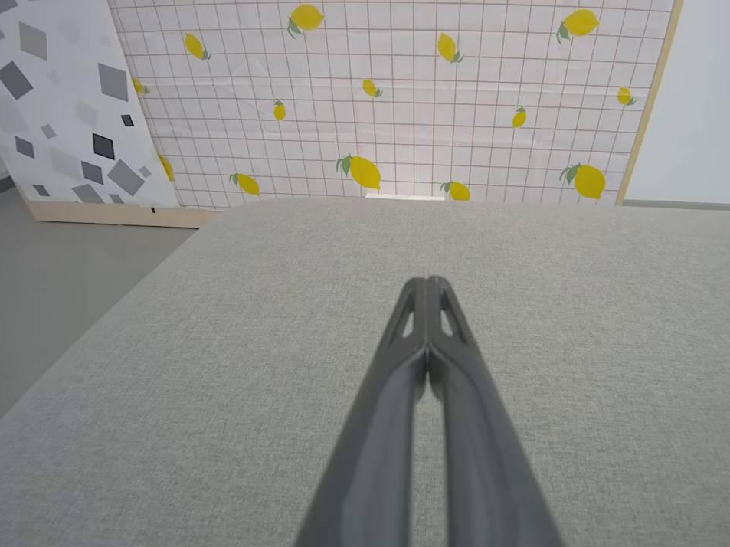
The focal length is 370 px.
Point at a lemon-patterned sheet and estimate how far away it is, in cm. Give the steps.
Position in the image: (459, 100)
Edges: (142, 104), (644, 104)
Size in the image = 644 - 142 = 502 px
Physical size: about 124.4 cm
Depth = focal length * physical size / size in the image = 370 * 124.4 / 502 = 91.7 cm
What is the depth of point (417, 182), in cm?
100.9
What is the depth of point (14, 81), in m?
0.94
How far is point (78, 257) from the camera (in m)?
1.07
